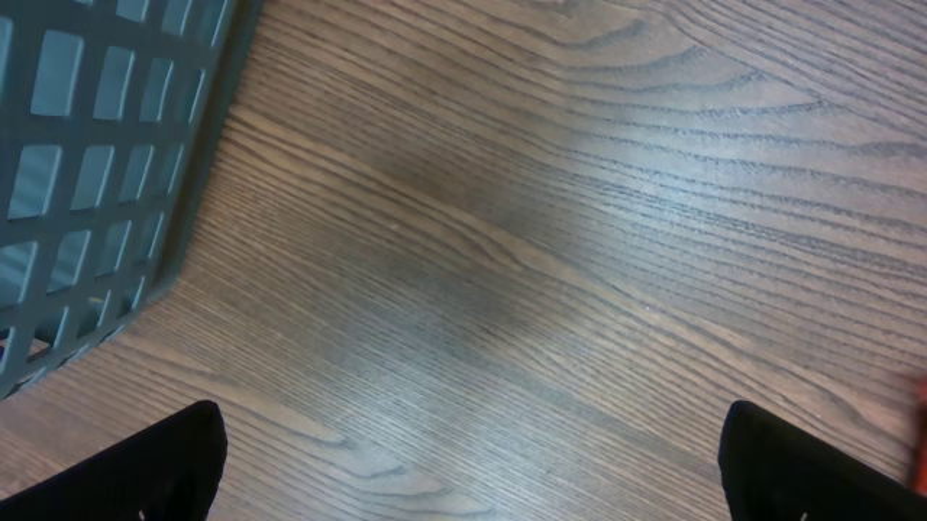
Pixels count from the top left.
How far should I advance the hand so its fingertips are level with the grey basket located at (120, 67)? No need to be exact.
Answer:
That'd be 11 cm.
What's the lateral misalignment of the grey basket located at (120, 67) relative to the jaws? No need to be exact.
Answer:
Best guess: 12 cm left.
